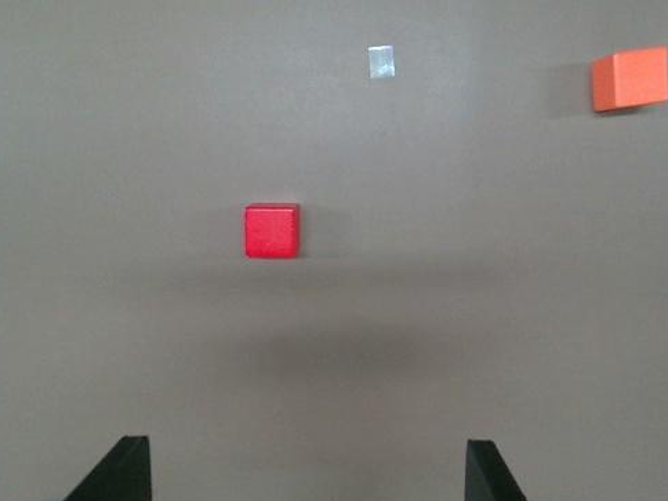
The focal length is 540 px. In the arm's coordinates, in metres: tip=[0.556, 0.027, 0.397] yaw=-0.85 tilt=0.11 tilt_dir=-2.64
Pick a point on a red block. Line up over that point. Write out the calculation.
Red block: at (271, 222)
Going straight down, the gripper lands at: (343, 232)
Offset right in the image: about -0.068 m
Offset up in the image: about 0.018 m
Image right, in the arm's axes = (cos(yaw), sin(yaw)) = (cos(-0.85), sin(-0.85)) = (0.660, -0.751)
Image up, in the arm's axes = (-sin(yaw), cos(yaw)) = (0.751, 0.660)
Move = offset right * image right + offset up * image up = -0.068 * (0.660, -0.751) + 0.018 * (0.751, 0.660) = (-0.031, 0.063) m
New position = tip + move = (0.556, 0.027) + (-0.031, 0.063) = (0.525, 0.090) m
Length of the move = sqrt((-0.031)^2 + 0.063^2) = 0.070 m
Lined up before the move (within 0.02 m)? 0.070 >= 0.02, so no
